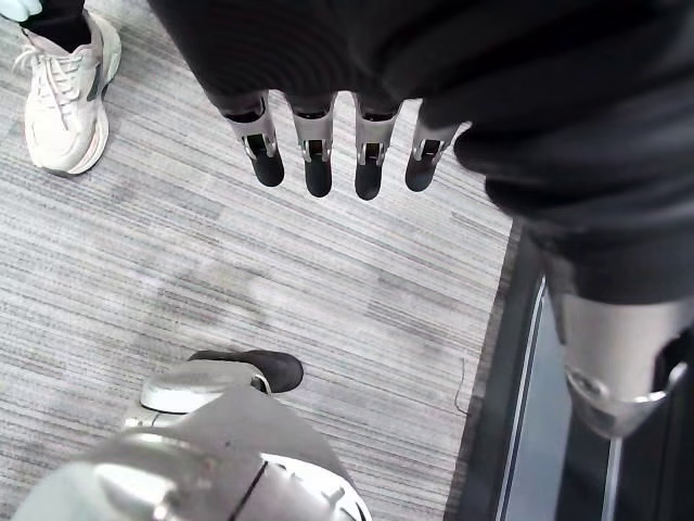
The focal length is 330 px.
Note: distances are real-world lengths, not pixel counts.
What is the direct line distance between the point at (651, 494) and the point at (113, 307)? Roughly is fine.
Looks like 95 cm.
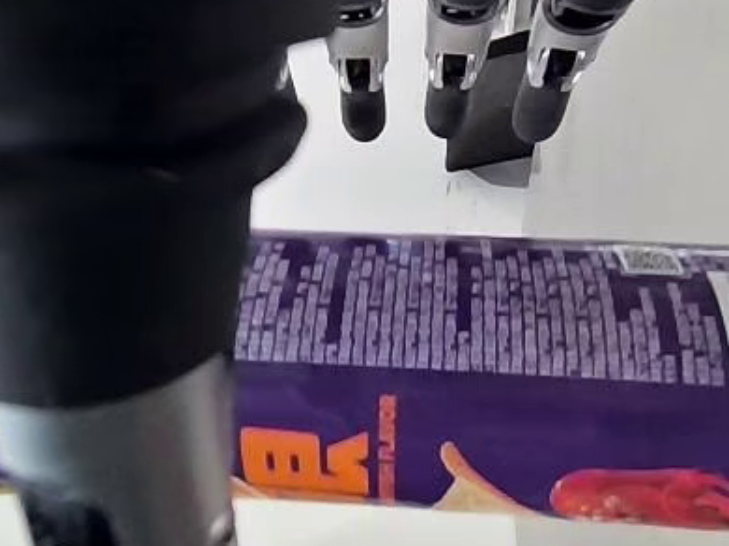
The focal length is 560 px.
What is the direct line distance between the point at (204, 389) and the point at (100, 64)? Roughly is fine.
Looks like 4 cm.
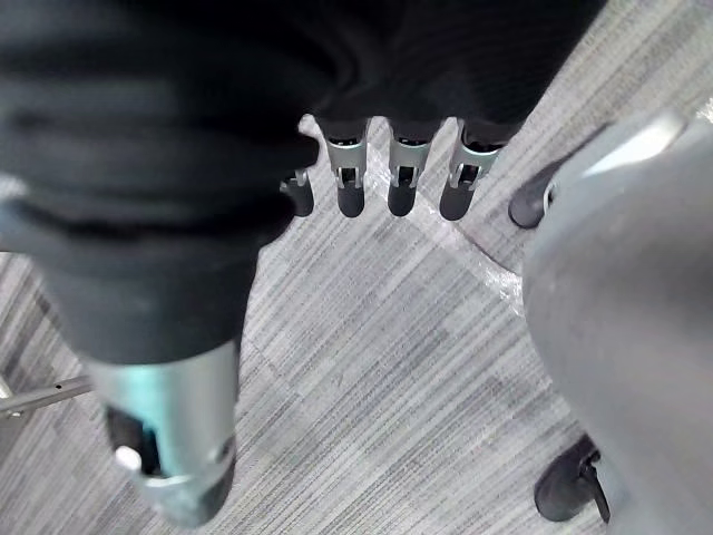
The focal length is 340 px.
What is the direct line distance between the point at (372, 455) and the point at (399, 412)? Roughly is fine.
Looks like 10 cm.
